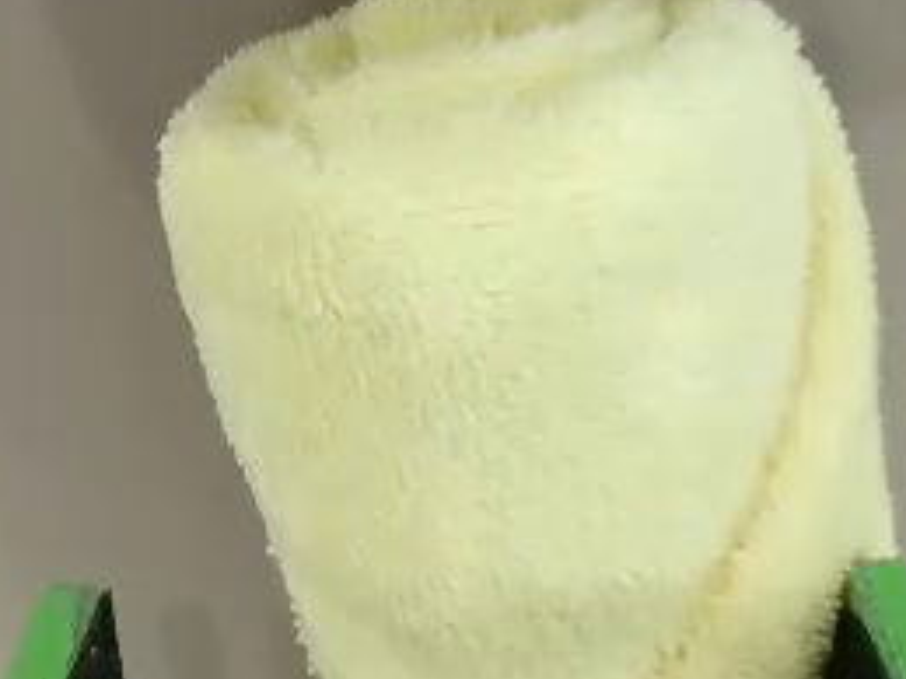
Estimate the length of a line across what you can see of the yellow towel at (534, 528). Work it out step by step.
Actual span ≈ 7.0 cm
Edge pixels: (284, 586), (881, 448)
Span in pixels = √((881 − 284)² + (586 − 448)²) = 613 px
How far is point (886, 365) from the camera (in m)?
0.213
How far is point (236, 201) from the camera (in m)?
0.124
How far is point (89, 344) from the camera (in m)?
0.182
